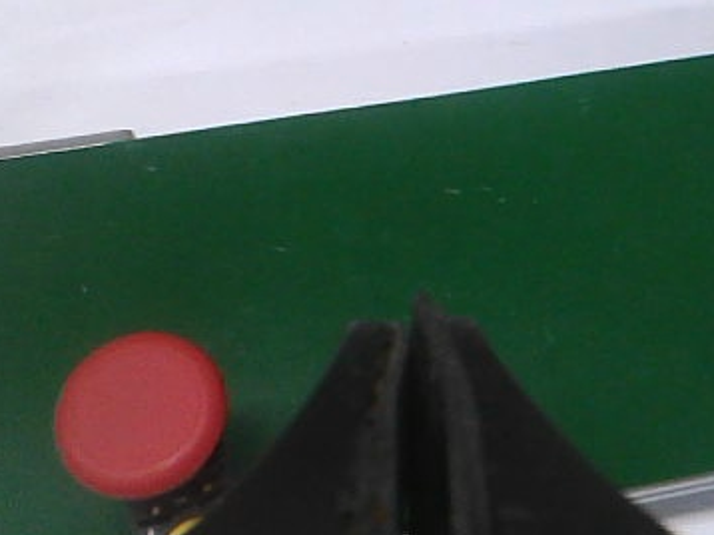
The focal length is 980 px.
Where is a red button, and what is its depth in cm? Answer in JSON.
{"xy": [138, 422], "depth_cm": 23.4}
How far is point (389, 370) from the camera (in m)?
0.100
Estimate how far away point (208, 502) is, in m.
0.253
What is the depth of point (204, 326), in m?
0.309
